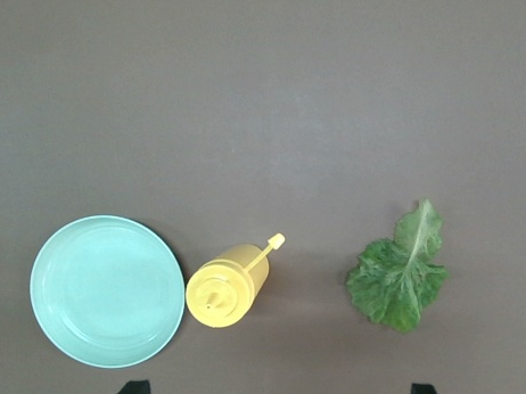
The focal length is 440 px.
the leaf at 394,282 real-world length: 16.2 centimetres
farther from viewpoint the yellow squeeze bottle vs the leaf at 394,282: The leaf
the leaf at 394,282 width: 10.6 centimetres
